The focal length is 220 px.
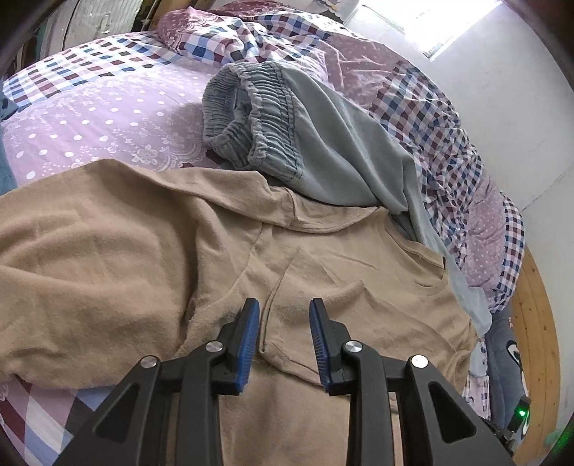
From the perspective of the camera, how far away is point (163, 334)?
97 mm

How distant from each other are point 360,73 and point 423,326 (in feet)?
1.987

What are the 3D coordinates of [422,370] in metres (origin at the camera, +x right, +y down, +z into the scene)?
(0.050, 0.043, 0.058)

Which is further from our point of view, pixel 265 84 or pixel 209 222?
pixel 265 84

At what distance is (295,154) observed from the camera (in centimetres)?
20.4

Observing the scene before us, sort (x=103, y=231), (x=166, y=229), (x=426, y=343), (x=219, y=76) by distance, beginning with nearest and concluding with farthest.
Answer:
(x=103, y=231), (x=166, y=229), (x=219, y=76), (x=426, y=343)

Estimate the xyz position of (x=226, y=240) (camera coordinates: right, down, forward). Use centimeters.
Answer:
(-3.5, -0.5, 13.5)

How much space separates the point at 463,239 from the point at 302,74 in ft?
2.278

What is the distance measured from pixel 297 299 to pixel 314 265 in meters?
0.044

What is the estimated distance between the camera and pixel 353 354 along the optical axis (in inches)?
2.86

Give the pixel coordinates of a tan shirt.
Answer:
(151,251)

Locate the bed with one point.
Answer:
(108,108)

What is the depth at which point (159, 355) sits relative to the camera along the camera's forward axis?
0.094 metres

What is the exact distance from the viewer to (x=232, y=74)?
0.200 m

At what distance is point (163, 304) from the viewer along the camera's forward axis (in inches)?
4.13

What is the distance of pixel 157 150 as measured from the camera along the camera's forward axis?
0.542 feet

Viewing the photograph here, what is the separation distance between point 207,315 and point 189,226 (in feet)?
0.191

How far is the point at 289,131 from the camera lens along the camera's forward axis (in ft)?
0.660

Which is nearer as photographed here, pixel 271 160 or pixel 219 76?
pixel 271 160
